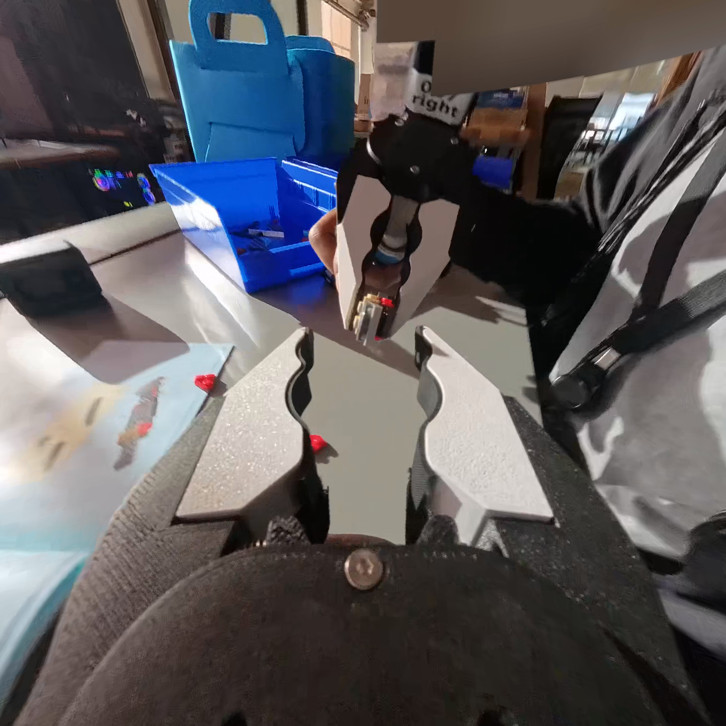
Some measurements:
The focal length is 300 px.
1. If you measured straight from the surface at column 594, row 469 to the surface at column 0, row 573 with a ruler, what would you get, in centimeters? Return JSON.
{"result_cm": 32.6}
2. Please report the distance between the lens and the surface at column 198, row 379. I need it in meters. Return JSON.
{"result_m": 0.260}
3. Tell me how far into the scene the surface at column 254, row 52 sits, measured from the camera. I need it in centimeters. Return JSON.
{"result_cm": 55.3}
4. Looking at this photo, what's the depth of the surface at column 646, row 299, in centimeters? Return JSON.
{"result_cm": 20.0}
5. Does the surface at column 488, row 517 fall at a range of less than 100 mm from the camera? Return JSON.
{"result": true}
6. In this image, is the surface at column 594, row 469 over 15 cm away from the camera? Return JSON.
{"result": true}
